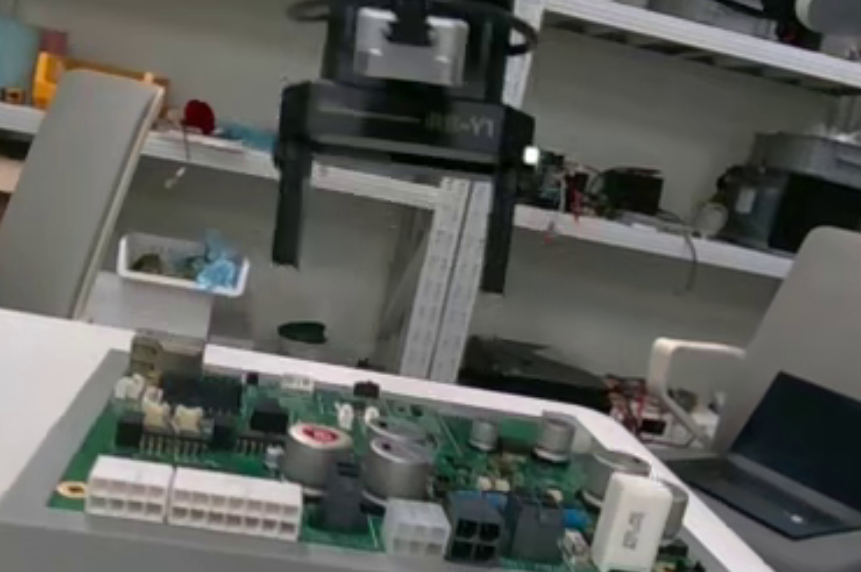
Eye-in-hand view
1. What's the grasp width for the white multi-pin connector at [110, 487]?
~1.9 centimetres.
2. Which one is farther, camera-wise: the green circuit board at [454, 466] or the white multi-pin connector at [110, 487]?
The green circuit board.
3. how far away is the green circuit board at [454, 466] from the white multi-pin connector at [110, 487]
~12.3 centimetres.
